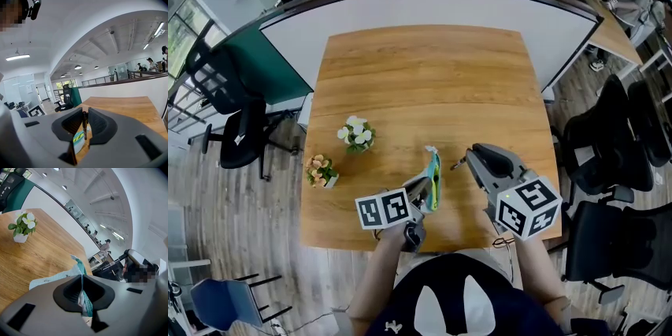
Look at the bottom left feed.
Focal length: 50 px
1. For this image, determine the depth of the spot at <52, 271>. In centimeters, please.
22.2 cm
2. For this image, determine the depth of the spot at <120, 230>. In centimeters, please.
345.2 cm
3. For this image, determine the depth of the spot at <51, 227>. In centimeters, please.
41.7 cm
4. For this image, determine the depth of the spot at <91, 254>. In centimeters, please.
125.1 cm
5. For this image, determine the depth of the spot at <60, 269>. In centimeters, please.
27.3 cm
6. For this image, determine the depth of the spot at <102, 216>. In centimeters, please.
434.8 cm
